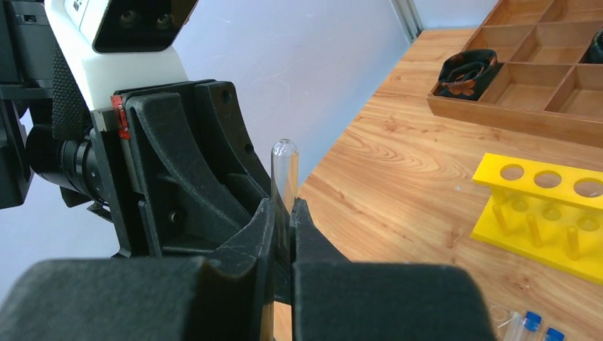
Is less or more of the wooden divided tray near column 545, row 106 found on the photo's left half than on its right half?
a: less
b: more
a
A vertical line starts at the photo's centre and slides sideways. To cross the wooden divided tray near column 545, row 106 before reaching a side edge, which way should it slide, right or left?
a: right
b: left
a
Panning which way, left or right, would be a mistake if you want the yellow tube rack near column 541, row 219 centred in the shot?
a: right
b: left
b
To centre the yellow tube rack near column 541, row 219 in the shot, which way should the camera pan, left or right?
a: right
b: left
a
